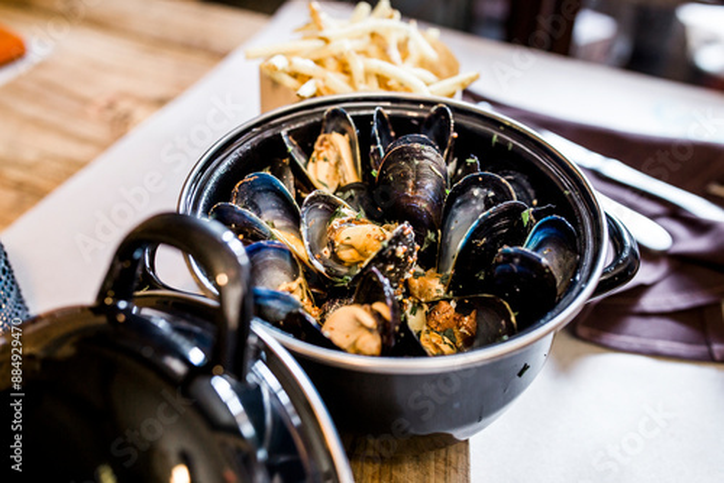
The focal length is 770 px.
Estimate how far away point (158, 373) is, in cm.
24.4
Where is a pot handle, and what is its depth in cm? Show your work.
Pixel: (209, 258)
Opposite edges: (128, 234), (249, 314)
Apparent span = √((249 - 128)² + (314 - 234)²) = 145 px
Real span ≈ 4.7 cm
Distance = focal length × real span / apparent span = 770 × 4.7 / 145 = 25.0 cm
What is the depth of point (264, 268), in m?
0.337
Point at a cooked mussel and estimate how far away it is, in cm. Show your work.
Pixel: (414, 188)
Opposite edges: (403, 136), (429, 258)
Apparent span = √((429 - 403)² + (258 - 136)²) = 125 px
Real span ≈ 6.1 cm
Distance = focal length × real span / apparent span = 770 × 6.1 / 125 = 37.6 cm
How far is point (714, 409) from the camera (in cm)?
40.3
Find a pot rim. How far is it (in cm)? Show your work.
Pixel: (417, 362)
Opposite edges: (194, 168), (585, 301)
Apparent span = √((585 - 194)² + (301 - 168)²) = 413 px
Real span ≈ 15.0 cm
Distance = focal length × real span / apparent span = 770 × 15.0 / 413 = 28.0 cm
